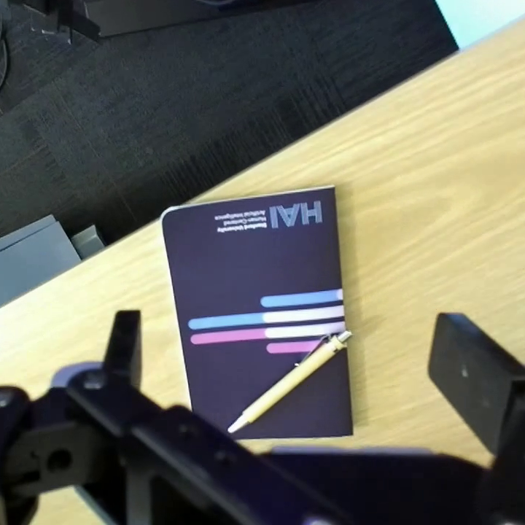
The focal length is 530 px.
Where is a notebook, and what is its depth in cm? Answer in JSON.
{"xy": [240, 270], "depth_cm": 43.0}
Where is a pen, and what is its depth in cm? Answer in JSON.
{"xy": [289, 382], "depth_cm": 44.7}
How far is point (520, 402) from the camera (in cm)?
10.3
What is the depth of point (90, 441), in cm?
11.2
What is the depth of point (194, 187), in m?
1.252
